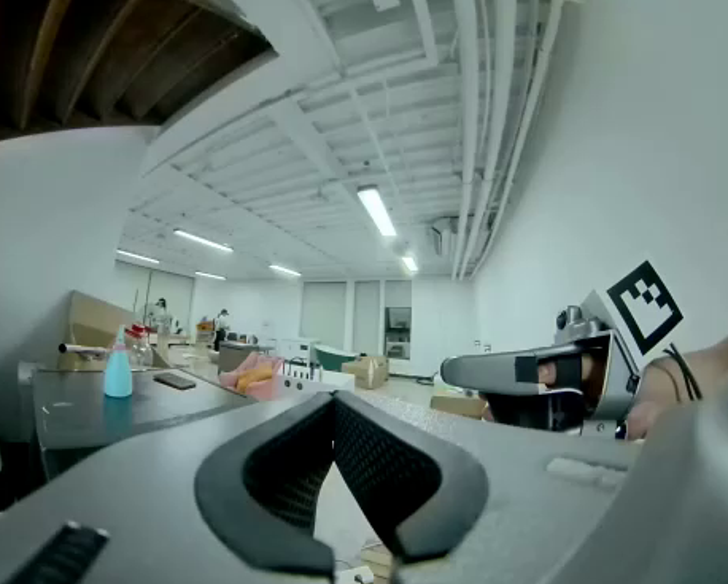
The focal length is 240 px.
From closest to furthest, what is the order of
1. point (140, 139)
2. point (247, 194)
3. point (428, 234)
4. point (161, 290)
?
point (140, 139) < point (247, 194) < point (428, 234) < point (161, 290)

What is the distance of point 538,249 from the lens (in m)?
1.681

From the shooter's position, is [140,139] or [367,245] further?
[367,245]

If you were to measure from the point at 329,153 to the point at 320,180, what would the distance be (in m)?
0.570

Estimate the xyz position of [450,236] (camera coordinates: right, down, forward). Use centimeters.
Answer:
(129.5, -80.4, 342.4)

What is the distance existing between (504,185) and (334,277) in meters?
4.353

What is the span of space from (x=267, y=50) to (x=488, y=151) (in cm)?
154.7

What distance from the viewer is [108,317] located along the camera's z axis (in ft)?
3.608

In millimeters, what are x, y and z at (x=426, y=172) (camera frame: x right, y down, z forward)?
(682, -1228, 2299)

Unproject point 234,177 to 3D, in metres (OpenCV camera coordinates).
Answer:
(-1.489, -1.329, 2.320)

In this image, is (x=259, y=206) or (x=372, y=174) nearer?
(x=372, y=174)

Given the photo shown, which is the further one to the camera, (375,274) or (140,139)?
(375,274)

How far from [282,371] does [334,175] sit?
2.854 metres

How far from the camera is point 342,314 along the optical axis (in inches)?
224.94

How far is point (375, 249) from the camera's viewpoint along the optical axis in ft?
15.953

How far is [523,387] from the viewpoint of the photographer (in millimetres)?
150

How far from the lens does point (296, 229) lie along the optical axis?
13.104 ft

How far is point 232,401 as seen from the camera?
0.645 metres

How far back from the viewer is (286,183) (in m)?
2.511

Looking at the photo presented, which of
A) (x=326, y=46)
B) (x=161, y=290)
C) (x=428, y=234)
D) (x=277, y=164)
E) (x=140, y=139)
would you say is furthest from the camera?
(x=161, y=290)

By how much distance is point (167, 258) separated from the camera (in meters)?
4.383

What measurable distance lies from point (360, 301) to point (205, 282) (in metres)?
4.100

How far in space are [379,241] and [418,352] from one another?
9.433 feet
